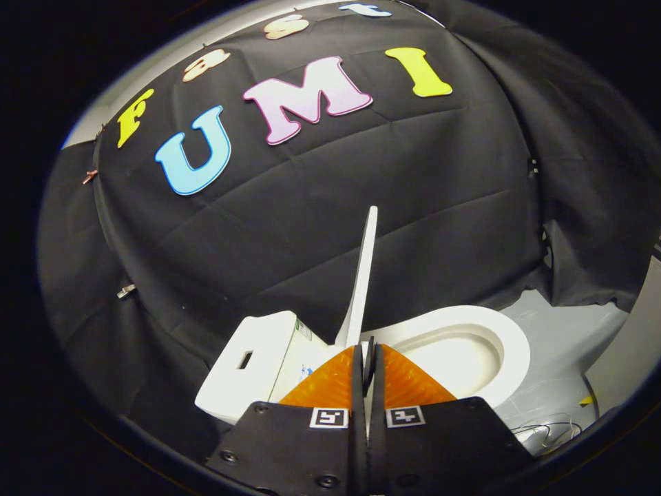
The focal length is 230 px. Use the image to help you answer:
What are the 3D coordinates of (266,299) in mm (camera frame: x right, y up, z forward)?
(-237, -209, 784)

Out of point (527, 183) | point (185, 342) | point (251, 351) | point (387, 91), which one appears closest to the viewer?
point (251, 351)

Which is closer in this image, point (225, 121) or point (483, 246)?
point (225, 121)

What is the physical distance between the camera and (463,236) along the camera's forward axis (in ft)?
2.280

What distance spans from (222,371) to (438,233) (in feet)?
2.576

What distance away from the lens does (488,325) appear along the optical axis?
382 millimetres

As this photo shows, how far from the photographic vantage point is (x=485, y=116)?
0.532 m

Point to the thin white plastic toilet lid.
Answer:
(365, 275)

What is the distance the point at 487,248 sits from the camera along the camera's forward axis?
70.7 cm

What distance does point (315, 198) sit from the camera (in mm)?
675

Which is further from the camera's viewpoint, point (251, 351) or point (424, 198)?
point (424, 198)

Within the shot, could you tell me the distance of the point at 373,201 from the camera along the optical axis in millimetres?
672

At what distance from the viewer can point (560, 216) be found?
1.805 feet

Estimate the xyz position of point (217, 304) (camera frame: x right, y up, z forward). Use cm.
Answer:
(-46.0, -24.6, 80.1)

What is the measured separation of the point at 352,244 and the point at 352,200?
0.533ft

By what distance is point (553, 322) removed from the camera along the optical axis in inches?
19.62

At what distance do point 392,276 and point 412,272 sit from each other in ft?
0.241

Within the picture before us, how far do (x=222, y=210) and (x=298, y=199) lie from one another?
26.8 centimetres
